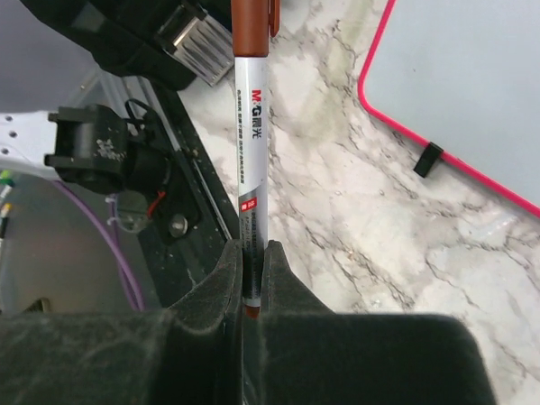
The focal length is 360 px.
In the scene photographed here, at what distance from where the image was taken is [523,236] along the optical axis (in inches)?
10.76

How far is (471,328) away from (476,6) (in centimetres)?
24.2

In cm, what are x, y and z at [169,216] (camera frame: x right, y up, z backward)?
(-13.3, -1.9, -46.8)

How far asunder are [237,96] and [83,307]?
0.546 meters

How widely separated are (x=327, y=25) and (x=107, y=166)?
28.6 cm

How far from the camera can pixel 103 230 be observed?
1.749 feet

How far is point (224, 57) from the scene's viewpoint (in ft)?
1.438

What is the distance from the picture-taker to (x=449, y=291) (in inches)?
11.60

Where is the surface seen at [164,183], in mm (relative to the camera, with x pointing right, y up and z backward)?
(-141, 25, -475)

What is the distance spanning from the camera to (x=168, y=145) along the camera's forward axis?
49.5 cm

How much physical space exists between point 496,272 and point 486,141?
106mm

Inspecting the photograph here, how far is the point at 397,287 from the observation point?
317 mm

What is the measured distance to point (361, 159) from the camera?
13.84 inches

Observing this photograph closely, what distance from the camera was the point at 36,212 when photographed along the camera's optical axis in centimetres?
65.7

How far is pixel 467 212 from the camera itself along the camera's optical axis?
0.296 metres

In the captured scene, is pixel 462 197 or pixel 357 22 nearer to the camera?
pixel 462 197

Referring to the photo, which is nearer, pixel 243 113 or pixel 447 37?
pixel 243 113

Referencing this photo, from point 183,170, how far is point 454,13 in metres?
0.352

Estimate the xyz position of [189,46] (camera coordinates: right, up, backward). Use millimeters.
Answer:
(-94, 183, -414)

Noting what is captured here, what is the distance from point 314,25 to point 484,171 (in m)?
0.253

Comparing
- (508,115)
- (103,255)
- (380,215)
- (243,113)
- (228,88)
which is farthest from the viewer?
(103,255)

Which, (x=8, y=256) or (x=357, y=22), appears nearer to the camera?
(x=357, y=22)

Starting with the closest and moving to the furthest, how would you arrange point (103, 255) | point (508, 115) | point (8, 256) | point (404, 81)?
point (508, 115) < point (404, 81) < point (103, 255) < point (8, 256)
